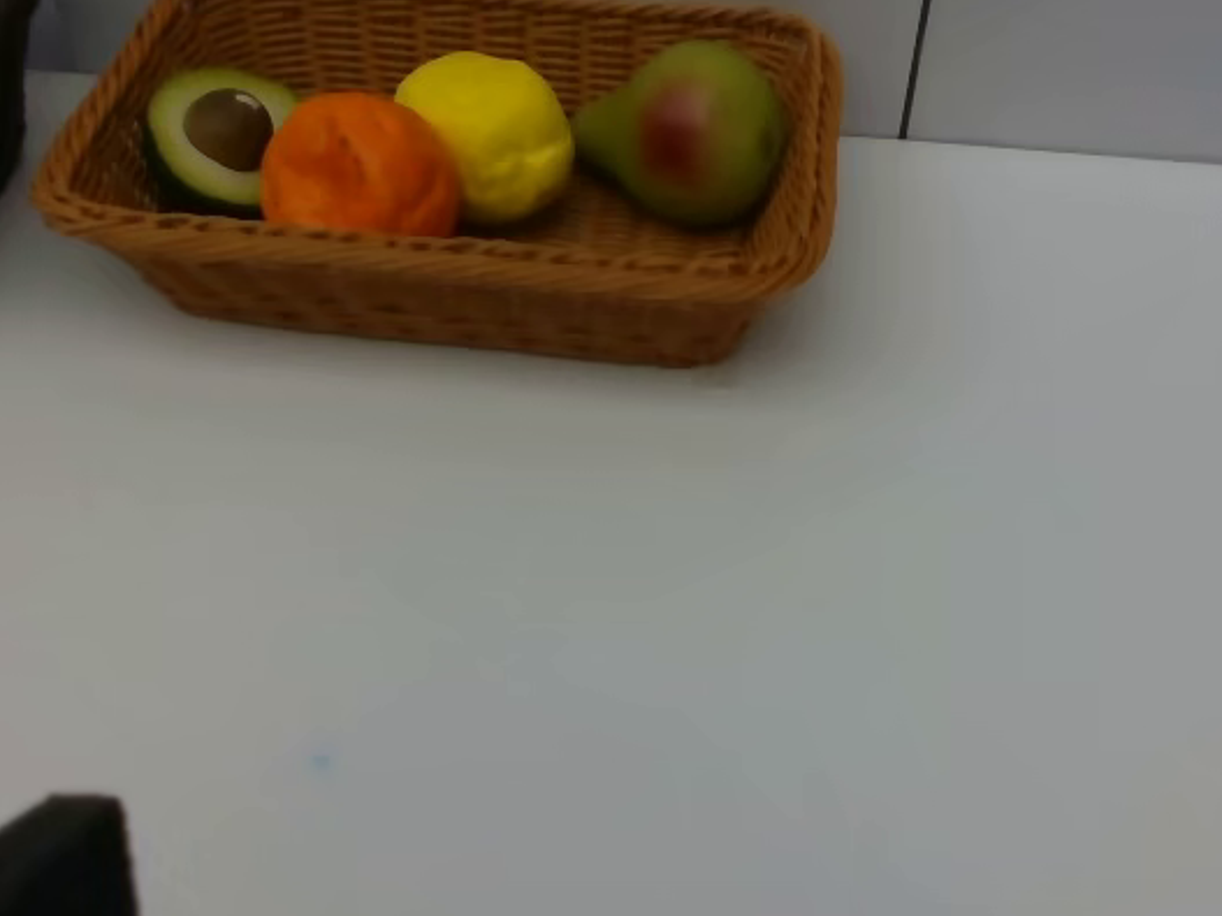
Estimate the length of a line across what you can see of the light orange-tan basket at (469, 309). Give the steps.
Physical span ≈ 28.6 cm
Edge pixels: (61, 132), (835, 197)
Span in pixels = √((835 − 61)² + (197 − 132)²) = 777 px
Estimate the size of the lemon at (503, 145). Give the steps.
Physical span ≈ 7.0 cm
Edge pixels: (450, 53), (540, 210)
Span in pixels = √((540 − 450)² + (210 − 53)²) = 181 px
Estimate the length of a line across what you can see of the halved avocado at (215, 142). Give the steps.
Physical span ≈ 4.7 cm
Edge pixels: (144, 118), (260, 157)
Span in pixels = √((260 − 144)² + (157 − 118)²) = 122 px
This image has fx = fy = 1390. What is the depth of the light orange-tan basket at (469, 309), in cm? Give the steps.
Depth = focal length × physical span ÷ span in pixels = 1390 × 28.6 ÷ 777 = 51.2 cm
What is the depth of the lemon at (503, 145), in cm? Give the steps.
Depth = focal length × physical span ÷ span in pixels = 1390 × 7.0 ÷ 181 = 53.8 cm
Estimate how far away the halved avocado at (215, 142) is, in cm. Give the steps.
Depth = focal length × physical span ÷ span in pixels = 1390 × 4.7 ÷ 122 = 53.5 cm
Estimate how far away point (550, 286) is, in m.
0.47
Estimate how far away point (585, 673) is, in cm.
43.2
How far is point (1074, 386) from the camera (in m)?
0.53
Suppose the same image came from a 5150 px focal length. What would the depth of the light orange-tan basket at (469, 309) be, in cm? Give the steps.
Depth = focal length × physical span ÷ span in pixels = 5150 × 28.6 ÷ 777 = 189.6 cm
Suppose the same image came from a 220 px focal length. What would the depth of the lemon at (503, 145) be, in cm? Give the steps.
Depth = focal length × physical span ÷ span in pixels = 220 × 7.0 ÷ 181 = 8.5 cm
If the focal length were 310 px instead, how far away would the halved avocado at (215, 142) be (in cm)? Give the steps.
Depth = focal length × physical span ÷ span in pixels = 310 × 4.7 ÷ 122 = 11.9 cm
